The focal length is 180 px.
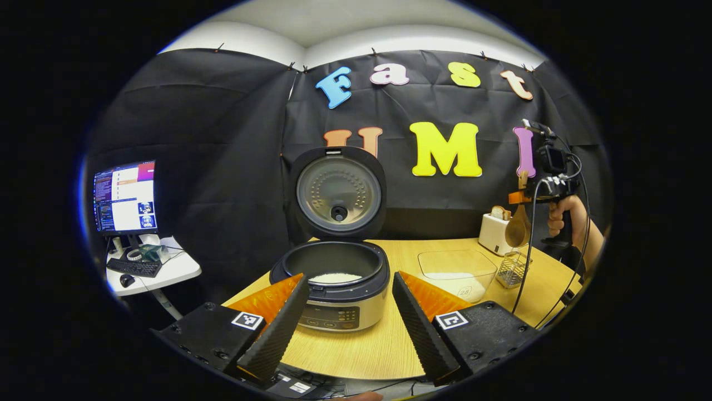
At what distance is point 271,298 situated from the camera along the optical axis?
93 mm

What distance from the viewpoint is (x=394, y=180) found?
796mm

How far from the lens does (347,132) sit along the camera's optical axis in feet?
2.787

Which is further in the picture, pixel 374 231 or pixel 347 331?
pixel 374 231

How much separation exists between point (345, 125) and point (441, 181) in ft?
1.913

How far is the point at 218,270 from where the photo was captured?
65.4 centimetres

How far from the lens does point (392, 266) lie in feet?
1.800

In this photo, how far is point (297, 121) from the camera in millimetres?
914

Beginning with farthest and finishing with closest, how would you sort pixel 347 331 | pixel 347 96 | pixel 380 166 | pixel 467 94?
1. pixel 347 96
2. pixel 467 94
3. pixel 380 166
4. pixel 347 331

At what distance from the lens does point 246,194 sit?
0.797 m

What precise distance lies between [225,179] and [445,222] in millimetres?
1100

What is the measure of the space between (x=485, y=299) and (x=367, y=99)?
107.2 cm

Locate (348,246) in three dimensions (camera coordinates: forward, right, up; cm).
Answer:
(38.4, -1.4, -11.2)

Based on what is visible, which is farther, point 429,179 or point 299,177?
point 429,179

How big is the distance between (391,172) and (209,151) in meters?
0.911

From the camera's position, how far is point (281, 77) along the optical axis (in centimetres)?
83.1

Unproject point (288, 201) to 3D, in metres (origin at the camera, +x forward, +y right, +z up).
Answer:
(0.954, -0.374, 0.004)

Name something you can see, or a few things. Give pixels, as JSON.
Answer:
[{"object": "worktop", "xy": [379, 339]}]
